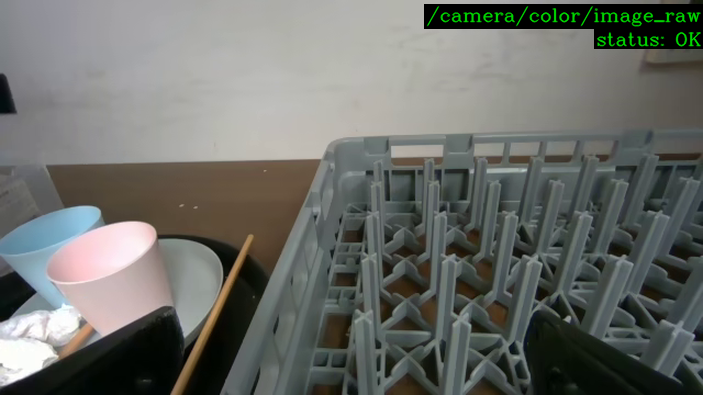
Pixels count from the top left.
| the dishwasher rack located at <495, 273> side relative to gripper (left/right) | right |
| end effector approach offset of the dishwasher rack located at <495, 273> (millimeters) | 181 |
